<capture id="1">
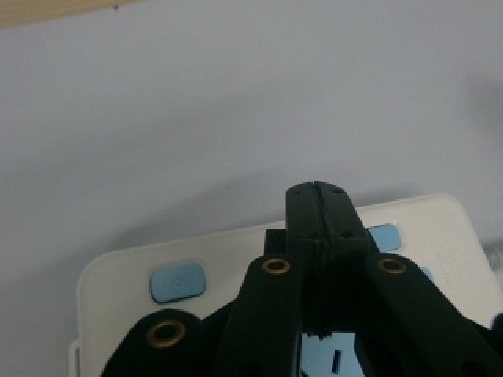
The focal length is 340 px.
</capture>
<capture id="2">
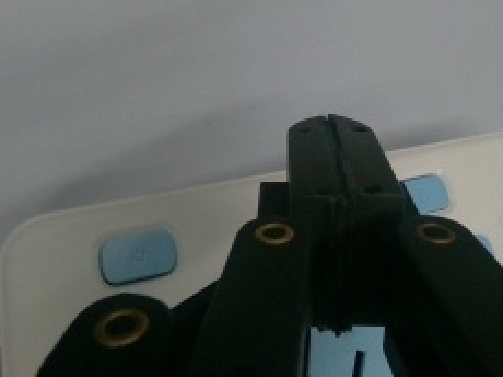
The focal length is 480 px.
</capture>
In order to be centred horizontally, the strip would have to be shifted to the left.
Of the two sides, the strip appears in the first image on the right.
